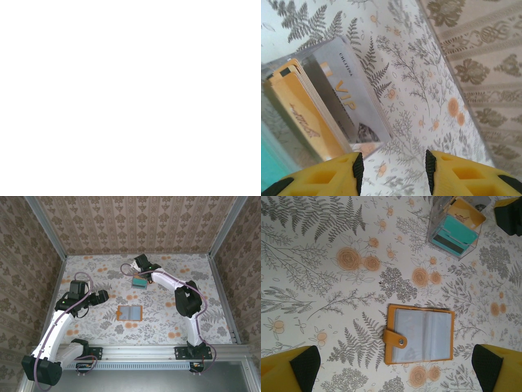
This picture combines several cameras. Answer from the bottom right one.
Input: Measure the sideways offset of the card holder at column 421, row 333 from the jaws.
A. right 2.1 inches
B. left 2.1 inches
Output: A
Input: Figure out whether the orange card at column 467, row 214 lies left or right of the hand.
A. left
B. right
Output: B
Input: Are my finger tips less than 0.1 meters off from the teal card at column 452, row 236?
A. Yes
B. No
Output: B
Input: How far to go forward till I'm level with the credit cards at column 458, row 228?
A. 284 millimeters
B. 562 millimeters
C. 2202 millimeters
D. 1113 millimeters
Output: A
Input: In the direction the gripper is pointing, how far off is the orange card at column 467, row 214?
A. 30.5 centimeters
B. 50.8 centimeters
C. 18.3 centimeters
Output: A
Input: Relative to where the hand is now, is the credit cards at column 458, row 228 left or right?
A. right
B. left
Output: A
